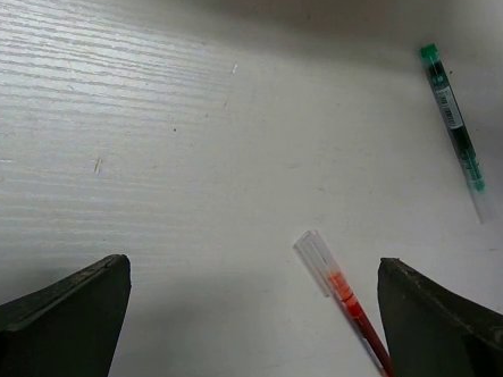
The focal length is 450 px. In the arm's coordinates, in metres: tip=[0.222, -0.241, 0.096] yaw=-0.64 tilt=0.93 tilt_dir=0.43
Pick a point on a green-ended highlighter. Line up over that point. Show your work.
Green-ended highlighter: at (453, 120)
Going straight down, the gripper lands at: (167, 236)
Offset right in the image ≈ 0.197 m
Offset up in the image ≈ 0.065 m
Image right, in the arm's axes = (cos(yaw), sin(yaw)) = (cos(-0.64), sin(-0.64)) = (0.802, -0.597)
Image up, in the arm's axes = (-sin(yaw), cos(yaw)) = (0.597, 0.802)
Move = offset right × image right + offset up × image up = 0.197 × (0.802, -0.597) + 0.065 × (0.597, 0.802) = (0.197, -0.065) m
Goal = tip + move = (0.222, -0.241) + (0.197, -0.065) = (0.419, -0.306) m
Distance to move = √(0.197² + (-0.065)²) = 0.207 m
Lined up before moving (within 0.02 m)? 0.207 ≥ 0.02, so no
